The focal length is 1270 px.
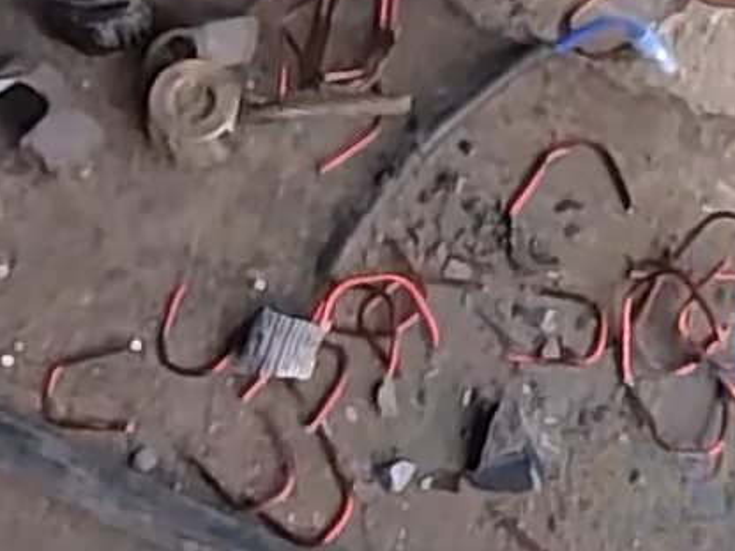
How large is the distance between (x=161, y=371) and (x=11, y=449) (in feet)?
0.119

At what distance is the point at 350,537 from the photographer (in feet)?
0.910

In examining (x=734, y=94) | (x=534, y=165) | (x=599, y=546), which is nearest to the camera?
(x=599, y=546)

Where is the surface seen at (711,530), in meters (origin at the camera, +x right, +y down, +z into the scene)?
(0.073, 0.054, 0.267)

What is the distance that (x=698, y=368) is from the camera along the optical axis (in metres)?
0.277

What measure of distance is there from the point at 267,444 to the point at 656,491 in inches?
3.38

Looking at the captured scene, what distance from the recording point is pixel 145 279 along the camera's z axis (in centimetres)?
30.4

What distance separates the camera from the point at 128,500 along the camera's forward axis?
0.905ft

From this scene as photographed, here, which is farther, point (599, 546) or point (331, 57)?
point (331, 57)

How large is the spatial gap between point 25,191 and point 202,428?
0.076 m

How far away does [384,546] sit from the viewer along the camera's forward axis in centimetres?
27.6

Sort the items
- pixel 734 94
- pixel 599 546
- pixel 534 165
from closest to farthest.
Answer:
pixel 599 546
pixel 534 165
pixel 734 94

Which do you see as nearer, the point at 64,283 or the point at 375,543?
the point at 375,543

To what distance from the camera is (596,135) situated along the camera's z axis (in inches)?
11.76

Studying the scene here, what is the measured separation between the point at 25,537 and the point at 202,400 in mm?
49

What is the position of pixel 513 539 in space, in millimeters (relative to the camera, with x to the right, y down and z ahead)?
(31, 56, 272)

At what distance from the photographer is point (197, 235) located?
306mm

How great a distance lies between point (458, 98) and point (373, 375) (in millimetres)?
71

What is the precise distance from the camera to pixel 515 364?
285 mm

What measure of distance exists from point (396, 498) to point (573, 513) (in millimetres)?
38

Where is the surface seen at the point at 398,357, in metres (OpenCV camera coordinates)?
(0.007, 0.018, 0.288)

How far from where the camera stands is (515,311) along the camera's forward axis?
288 millimetres

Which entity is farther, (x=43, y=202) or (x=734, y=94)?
(x=734, y=94)
